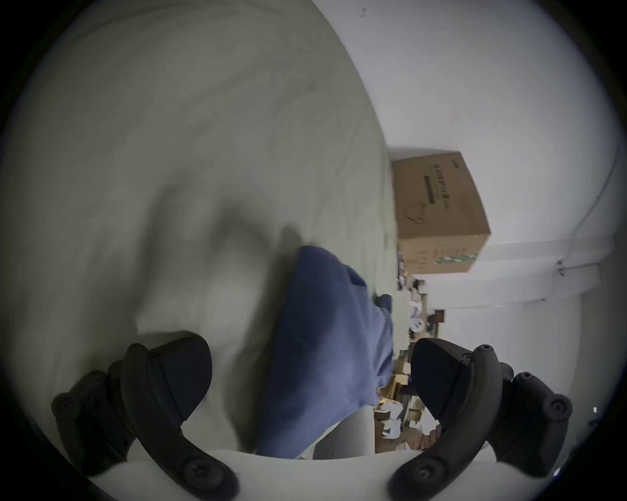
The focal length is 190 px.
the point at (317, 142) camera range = 17.1 cm.
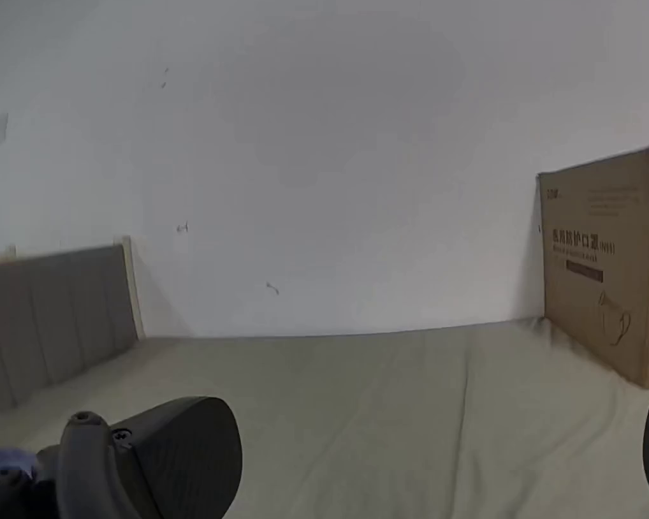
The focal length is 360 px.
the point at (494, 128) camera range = 104.9 cm.
